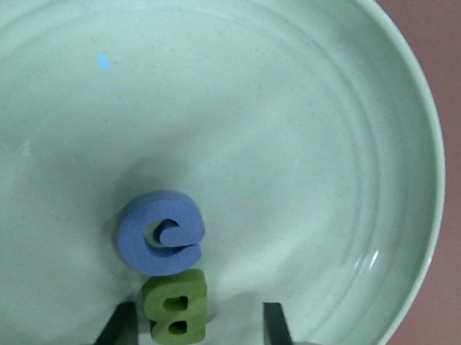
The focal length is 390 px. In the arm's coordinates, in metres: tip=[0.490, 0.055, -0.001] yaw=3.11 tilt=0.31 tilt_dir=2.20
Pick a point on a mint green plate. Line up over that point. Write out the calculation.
Mint green plate: at (84, 74)
Spot straight below the gripper: (198, 321)
Error right in the image ≈ -0.032 m
Error up in the image ≈ 0.102 m
Image right, in the arm's axes = (cos(yaw), sin(yaw)) = (cos(3.11), sin(3.11)) = (-1.000, 0.032)
Image up, in the arm's axes = (-sin(yaw), cos(yaw)) = (-0.032, -1.000)
Move = error right × image right + error up × image up = -0.032 × (-1.000, 0.032) + 0.102 × (-0.032, -1.000) = (0.029, -0.103) m
Goal = tip + move = (0.490, 0.055) + (0.029, -0.103) = (0.519, -0.048) m
Length of the move = √(0.029² + (-0.103)²) = 0.107 m
Lined up before the move (within 0.02 m)? 0.107 ≥ 0.02, so no
